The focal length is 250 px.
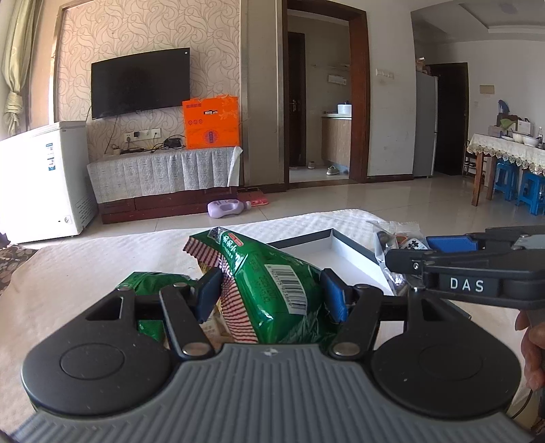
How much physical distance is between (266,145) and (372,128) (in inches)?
51.54

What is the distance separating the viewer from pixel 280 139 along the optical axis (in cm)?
239.6

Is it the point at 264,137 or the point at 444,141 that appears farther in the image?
the point at 444,141

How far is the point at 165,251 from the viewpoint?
0.482m

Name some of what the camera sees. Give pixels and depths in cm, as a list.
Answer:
- white-covered tabletop (102, 259): 44.1 cm
- green snack bag (273, 286): 11.8 cm
- seed packet (392, 239): 21.0 cm
- box (341, 250): 45.4 cm

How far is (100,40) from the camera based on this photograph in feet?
5.044

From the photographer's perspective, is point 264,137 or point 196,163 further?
point 264,137

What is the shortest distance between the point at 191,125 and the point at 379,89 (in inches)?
85.09

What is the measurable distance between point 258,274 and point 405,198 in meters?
2.667

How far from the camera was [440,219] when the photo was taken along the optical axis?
1852 mm

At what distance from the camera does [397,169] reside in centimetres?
300.7

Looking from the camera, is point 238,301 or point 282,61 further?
point 282,61

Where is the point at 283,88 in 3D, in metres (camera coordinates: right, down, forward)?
(0.115, -1.182, 2.215)

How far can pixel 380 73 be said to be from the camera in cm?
246.5

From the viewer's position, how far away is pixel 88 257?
1.449ft

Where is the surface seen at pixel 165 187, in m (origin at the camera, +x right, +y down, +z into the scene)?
(-0.813, -0.199, 1.832)

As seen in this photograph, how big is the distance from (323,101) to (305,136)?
2.132ft

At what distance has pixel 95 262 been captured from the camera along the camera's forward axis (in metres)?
0.429
